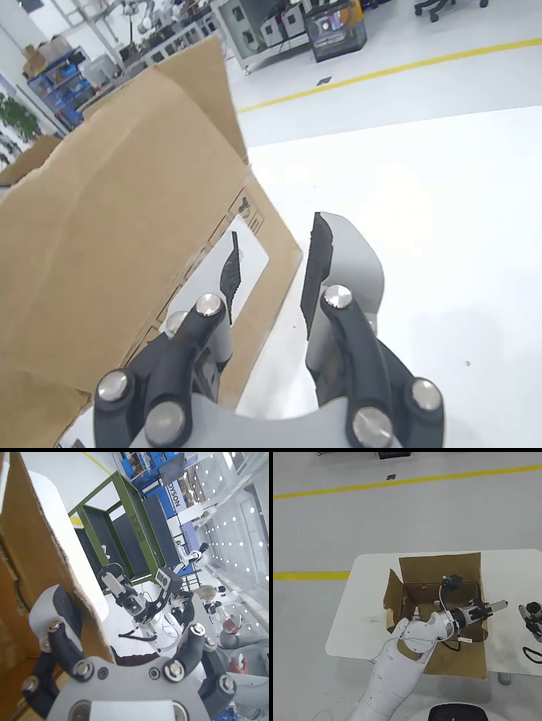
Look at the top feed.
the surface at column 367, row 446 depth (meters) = 0.05
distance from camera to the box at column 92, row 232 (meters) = 0.19
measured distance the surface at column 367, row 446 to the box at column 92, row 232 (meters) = 0.20
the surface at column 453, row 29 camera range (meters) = 2.06
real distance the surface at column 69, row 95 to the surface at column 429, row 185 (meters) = 6.91
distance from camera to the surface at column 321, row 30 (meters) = 2.62
